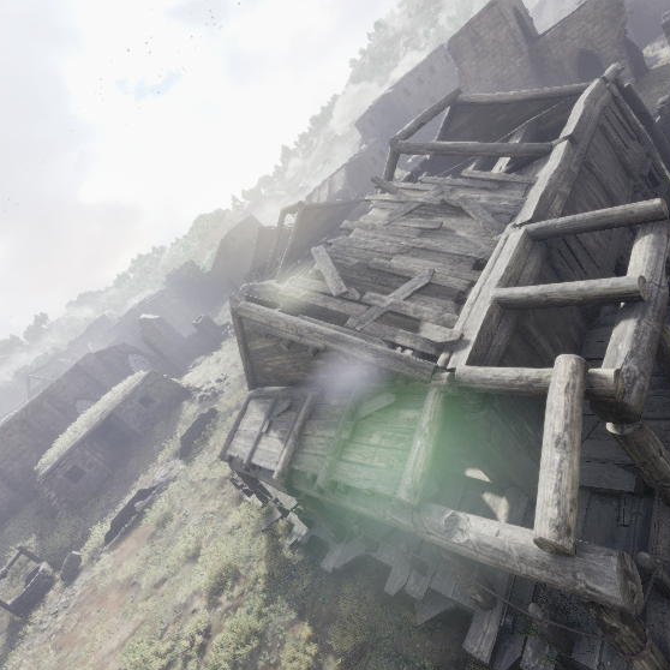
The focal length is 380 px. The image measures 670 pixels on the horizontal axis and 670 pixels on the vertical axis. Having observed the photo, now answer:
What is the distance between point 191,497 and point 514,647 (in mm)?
14346

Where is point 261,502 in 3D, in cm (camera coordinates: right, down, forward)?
(-275, 614, 1417)

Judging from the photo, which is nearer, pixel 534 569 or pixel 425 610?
pixel 534 569

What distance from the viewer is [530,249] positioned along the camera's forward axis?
29.9 feet

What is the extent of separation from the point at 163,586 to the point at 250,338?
33.0 ft

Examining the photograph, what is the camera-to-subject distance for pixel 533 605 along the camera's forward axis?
19.4 feet

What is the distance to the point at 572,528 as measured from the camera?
183 inches

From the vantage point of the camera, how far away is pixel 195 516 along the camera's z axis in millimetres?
16042

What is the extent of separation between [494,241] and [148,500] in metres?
18.8

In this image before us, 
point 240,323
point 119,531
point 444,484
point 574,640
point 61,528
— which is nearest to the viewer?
point 574,640

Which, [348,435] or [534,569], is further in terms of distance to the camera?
[348,435]

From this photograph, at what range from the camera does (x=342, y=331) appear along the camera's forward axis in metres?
8.82

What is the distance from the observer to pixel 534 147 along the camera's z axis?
39.6 ft

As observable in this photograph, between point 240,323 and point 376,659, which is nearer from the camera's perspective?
point 376,659

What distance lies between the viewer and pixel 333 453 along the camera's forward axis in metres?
8.47

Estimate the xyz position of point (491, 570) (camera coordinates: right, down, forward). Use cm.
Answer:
(288, 436, 738)

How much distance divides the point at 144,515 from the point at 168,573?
4600mm

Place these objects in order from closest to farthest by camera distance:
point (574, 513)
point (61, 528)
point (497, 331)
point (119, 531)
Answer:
1. point (574, 513)
2. point (497, 331)
3. point (119, 531)
4. point (61, 528)

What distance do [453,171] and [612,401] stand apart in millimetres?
16058

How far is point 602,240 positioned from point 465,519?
9627 mm

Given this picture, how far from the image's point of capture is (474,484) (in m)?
9.02

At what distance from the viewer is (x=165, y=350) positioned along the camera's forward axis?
34.4 metres

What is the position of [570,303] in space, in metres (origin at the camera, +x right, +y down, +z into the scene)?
(4.32, -0.60, 7.27)
